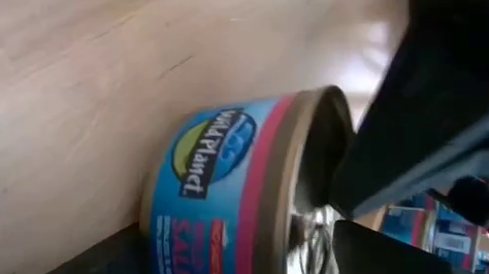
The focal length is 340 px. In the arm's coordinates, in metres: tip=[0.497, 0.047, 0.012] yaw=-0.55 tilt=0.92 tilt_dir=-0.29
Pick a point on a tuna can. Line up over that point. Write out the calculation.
Tuna can: at (238, 214)
Where the gripper would land: (205, 233)
Error right in the picture ≈ -0.023 m, ignoring height (the point only appears right of the landing spot because of the viewpoint)
Error up in the picture ≈ 0.015 m
Picture right, in the arm's axes = (cos(yaw), sin(yaw)) = (cos(-0.55), sin(-0.55)) = (0.853, -0.523)
Picture up, in the arm's axes = (-sin(yaw), cos(yaw)) = (0.523, 0.853)
Move = error right * picture right + error up * picture up = -0.023 * (0.853, -0.523) + 0.015 * (0.523, 0.853) = (-0.012, 0.025) m
New position = tip + move = (0.497, 0.047) + (-0.012, 0.025) = (0.485, 0.072) m
Length of the move = sqrt((-0.012)^2 + 0.025^2) = 0.028 m
Lined up already (within 0.02 m)? 0.028 >= 0.02, so no
